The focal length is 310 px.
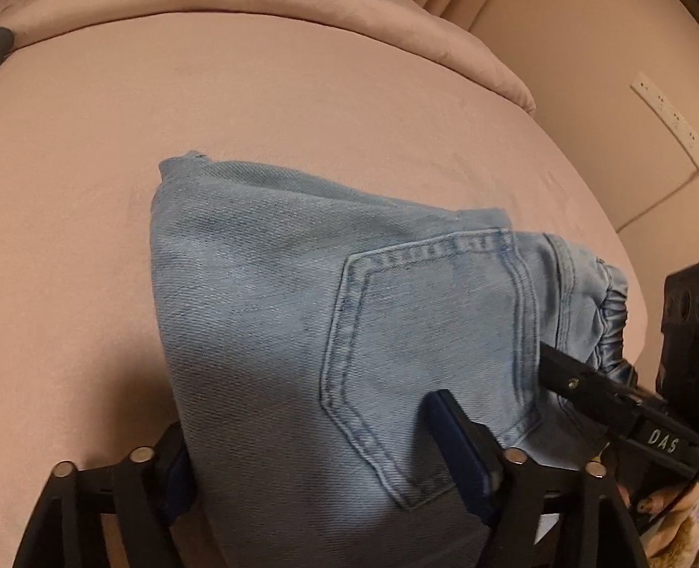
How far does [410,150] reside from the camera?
0.800ft

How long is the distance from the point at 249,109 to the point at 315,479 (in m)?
0.232

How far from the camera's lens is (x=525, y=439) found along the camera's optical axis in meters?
0.115

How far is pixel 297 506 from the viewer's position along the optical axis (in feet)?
0.245

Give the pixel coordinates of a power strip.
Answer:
[671, 122]

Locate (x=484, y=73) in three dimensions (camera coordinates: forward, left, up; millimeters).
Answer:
(570, -328, 512)

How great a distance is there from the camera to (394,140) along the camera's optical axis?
24.3 cm

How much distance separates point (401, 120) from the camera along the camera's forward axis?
0.273 m

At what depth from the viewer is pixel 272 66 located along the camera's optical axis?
251 millimetres

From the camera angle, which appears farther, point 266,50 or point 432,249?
point 266,50

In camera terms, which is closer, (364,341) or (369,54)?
(364,341)

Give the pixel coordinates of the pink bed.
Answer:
(82, 166)

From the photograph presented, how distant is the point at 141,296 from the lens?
0.350ft

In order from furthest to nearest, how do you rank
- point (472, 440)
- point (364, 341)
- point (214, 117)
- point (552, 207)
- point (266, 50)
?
point (552, 207) > point (266, 50) > point (214, 117) > point (364, 341) > point (472, 440)

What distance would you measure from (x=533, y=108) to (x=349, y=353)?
958mm

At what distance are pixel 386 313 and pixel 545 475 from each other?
7.1cm

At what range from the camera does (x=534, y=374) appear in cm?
12.0

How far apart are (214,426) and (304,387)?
0.030 meters

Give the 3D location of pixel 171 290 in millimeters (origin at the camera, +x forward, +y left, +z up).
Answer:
(83, 54, -1)
